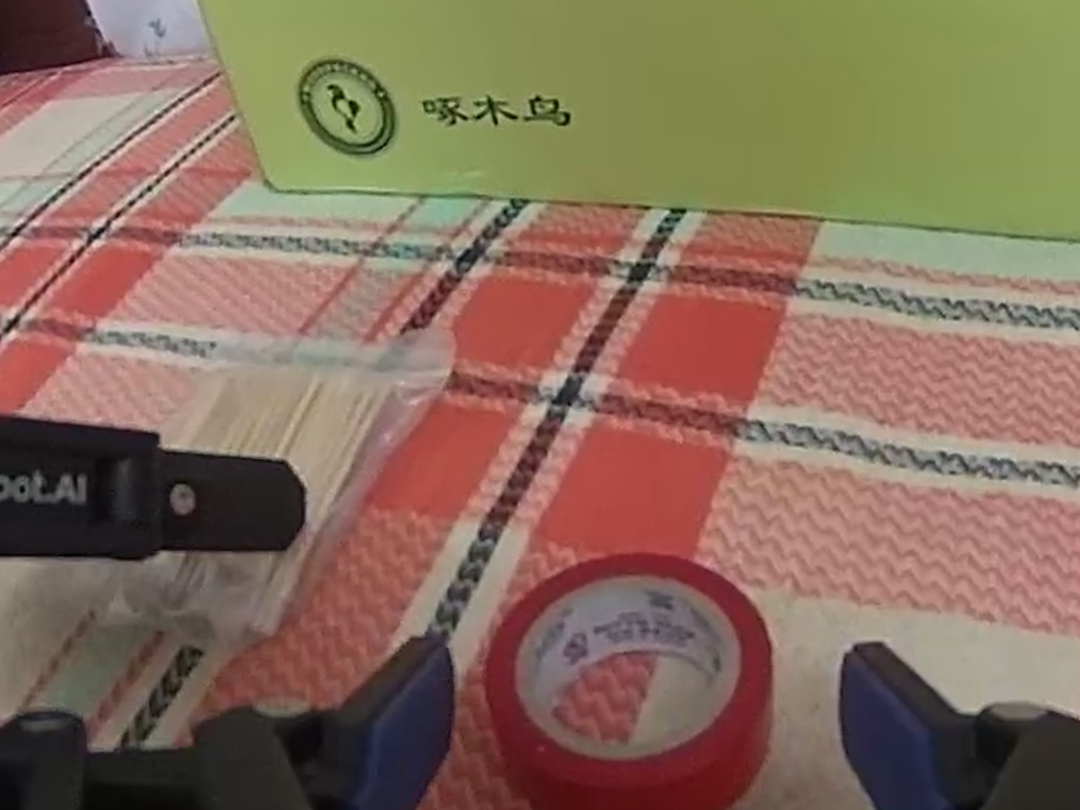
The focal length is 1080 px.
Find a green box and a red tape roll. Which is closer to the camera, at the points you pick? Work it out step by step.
Green box: pixel (956, 71), depth ≈ 24.4 cm
Red tape roll: pixel (609, 607), depth ≈ 16.3 cm
Compare the depths: 16.3 < 24.4
Closer: red tape roll
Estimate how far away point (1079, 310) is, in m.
0.247
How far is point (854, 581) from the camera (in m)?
0.199
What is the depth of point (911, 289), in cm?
26.3
